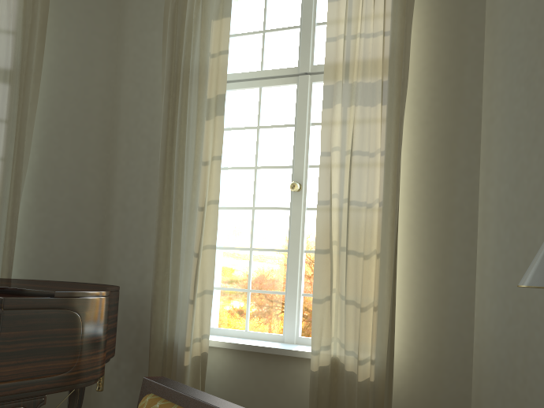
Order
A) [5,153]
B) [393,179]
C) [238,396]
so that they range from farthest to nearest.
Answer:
1. [5,153]
2. [238,396]
3. [393,179]

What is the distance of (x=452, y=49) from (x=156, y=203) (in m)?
2.23

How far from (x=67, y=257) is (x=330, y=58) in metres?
2.38

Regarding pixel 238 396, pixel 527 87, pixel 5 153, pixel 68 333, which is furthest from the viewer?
pixel 5 153

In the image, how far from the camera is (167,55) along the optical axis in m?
4.78

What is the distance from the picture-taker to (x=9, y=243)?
4723 mm

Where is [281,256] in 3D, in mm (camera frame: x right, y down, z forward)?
(67, 360, 4791)

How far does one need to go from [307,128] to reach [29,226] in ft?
6.93

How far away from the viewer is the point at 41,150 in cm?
505

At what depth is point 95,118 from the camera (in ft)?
17.0

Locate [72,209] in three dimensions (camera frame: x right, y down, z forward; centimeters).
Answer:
(-147, 4, 509)

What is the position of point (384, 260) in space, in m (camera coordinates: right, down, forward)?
(0.63, 0.32, 3.95)

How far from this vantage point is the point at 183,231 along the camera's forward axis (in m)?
4.63

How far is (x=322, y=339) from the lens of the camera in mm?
4082

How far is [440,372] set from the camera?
12.8ft

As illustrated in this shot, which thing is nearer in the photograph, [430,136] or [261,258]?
[430,136]

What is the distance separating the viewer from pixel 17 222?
4.76m

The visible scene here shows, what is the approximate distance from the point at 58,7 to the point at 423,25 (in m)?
2.70

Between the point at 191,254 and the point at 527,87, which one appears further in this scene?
the point at 191,254

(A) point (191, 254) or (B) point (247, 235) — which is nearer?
(A) point (191, 254)

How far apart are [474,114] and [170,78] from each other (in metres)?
2.01

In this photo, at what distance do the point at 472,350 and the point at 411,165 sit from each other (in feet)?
3.59

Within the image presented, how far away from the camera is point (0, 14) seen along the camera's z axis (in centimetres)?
488
